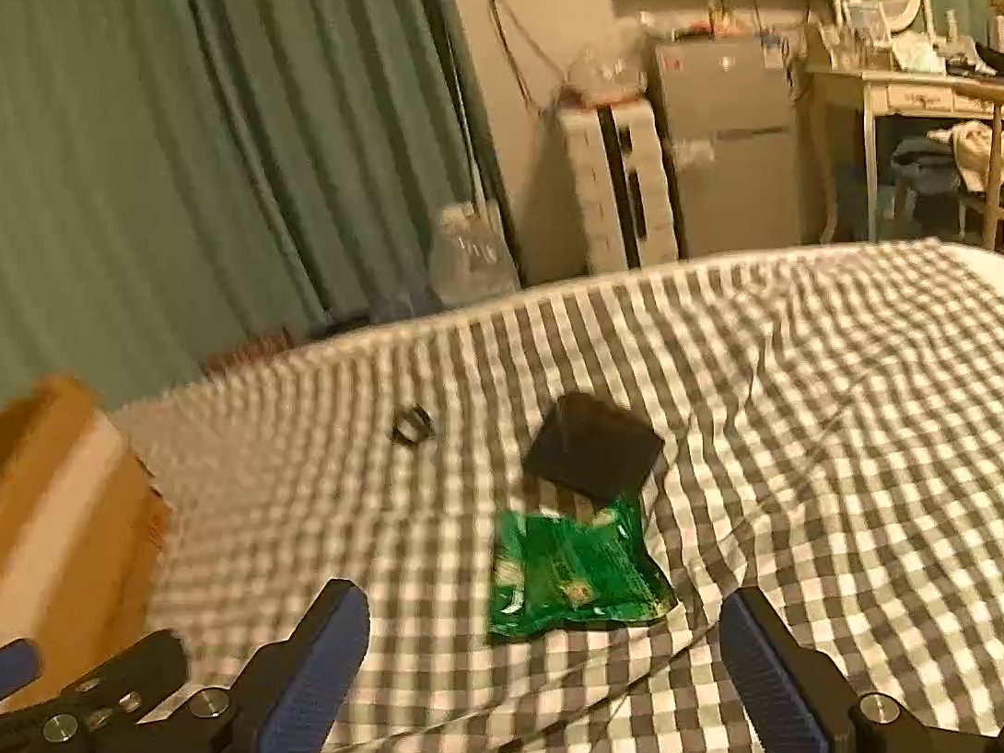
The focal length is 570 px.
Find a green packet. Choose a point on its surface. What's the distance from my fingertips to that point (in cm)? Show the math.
Where the fingertips would meet: pixel (550, 594), depth ≈ 12.9 cm
Green packet: pixel (558, 571), depth ≈ 25.4 cm
Ahead = object depth - fingertip depth = 25.4 - 12.9 = 12.5 cm
Right of the fingertips ≈ 0.5 cm
Down from the fingertips ≈ 2.4 cm
Straight-line distance = sqrt(ahead^2 + right^2 + down^2) = sqrt(12.5^2 + 0.5^2 + 2.4^2) = 12.7 cm
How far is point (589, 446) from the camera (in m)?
0.29
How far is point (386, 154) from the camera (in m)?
1.78
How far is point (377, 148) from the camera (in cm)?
176.4
